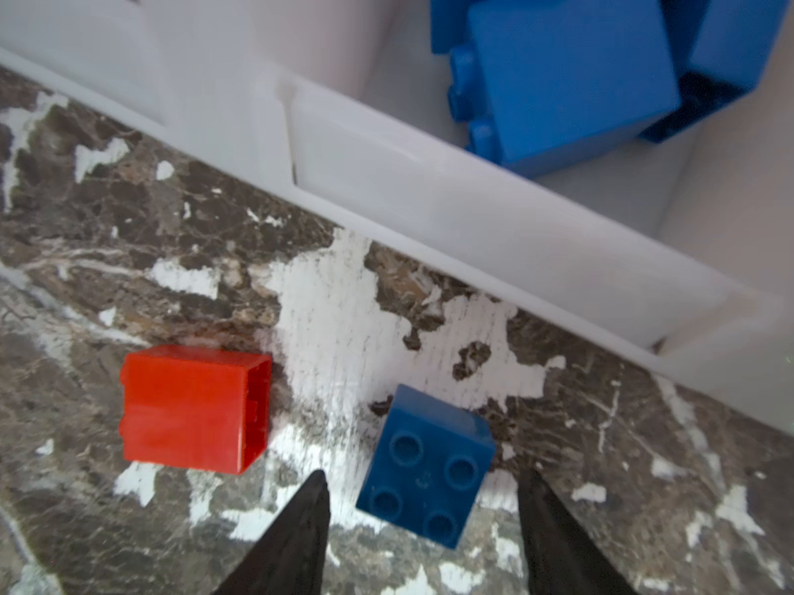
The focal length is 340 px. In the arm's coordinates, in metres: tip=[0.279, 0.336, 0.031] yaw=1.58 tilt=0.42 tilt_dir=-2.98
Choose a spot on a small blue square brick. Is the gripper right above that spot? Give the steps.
Small blue square brick: at (427, 466)
Where the gripper would land: (418, 487)
Offset right in the image ≈ 0.003 m
Offset up in the image ≈ 0.005 m
Image right, in the arm's axes = (cos(yaw), sin(yaw)) = (cos(1.58), sin(1.58)) = (-0.009, 1.000)
Image up, in the arm's axes = (-sin(yaw), cos(yaw)) = (-1.000, -0.009)
Move = offset right × image right + offset up × image up = 0.003 × (-0.009, 1.000) + 0.005 × (-1.000, -0.009) = (-0.005, 0.003) m
Goal = tip + move = (0.279, 0.336) + (-0.005, 0.003) = (0.274, 0.339) m
Length of the move = √((-0.005)² + 0.003²) = 0.006 m
Lined up (within 0.02 m)? 0.006 < 0.02, so yes
